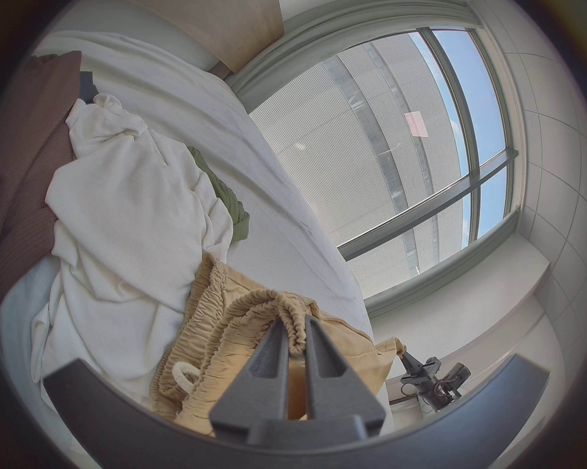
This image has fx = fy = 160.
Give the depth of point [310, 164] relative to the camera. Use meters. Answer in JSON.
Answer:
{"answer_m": 1.086}
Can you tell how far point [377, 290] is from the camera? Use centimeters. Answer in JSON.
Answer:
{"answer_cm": 161.1}
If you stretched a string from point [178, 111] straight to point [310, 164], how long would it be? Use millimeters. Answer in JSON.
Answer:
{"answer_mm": 972}
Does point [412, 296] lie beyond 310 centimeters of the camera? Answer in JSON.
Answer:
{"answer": false}
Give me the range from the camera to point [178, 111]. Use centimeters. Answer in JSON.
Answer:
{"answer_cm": 22.1}
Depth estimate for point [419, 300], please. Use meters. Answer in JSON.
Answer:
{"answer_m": 1.517}
